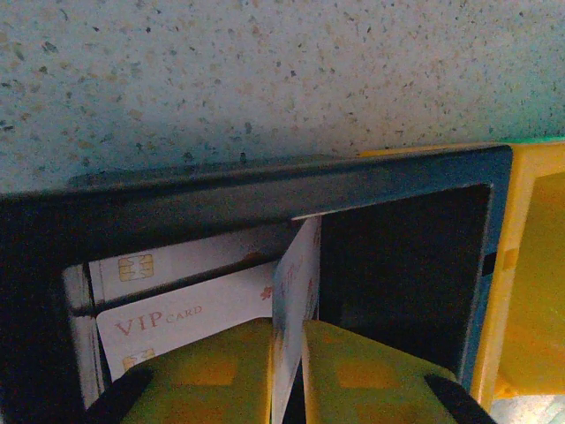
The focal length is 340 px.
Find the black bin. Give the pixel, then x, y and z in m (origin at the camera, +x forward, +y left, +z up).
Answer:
(265,182), at (0.059, 0.003, 0.005)

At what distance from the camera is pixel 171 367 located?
65 mm

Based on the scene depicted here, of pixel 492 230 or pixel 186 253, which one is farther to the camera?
pixel 186 253

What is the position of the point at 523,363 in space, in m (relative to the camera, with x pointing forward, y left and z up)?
(0.208, -0.148, -0.093)

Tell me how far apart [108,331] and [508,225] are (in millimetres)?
136

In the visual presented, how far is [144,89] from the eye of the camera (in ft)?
0.38

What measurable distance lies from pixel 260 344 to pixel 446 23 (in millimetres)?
187

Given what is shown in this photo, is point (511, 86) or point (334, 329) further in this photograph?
point (511, 86)

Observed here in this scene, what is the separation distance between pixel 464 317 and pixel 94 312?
0.402 ft

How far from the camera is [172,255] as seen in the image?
12.7 centimetres

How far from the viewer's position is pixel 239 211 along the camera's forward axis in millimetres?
58

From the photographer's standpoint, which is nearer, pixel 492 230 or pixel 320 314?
pixel 492 230

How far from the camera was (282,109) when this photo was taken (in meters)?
0.14

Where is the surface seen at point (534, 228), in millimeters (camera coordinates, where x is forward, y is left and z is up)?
(192, -143, -10)

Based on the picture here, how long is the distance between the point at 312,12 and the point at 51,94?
0.10 m

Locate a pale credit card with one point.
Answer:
[297,291]

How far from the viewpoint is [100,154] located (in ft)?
0.37

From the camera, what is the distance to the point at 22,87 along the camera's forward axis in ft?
0.33

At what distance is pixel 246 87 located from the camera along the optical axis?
0.13 metres
